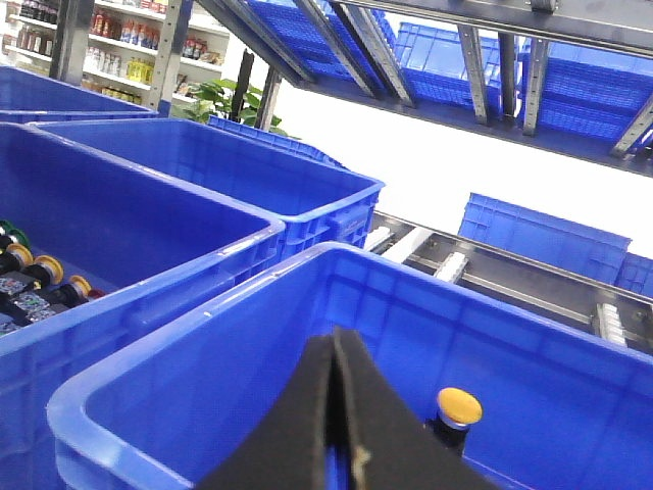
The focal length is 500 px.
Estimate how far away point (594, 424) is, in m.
0.421
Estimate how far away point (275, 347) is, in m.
0.435
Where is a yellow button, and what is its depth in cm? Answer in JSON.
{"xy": [459, 405], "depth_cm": 42.6}
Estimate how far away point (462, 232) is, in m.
1.439
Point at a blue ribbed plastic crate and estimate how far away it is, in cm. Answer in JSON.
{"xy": [293, 189], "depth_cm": 84.9}
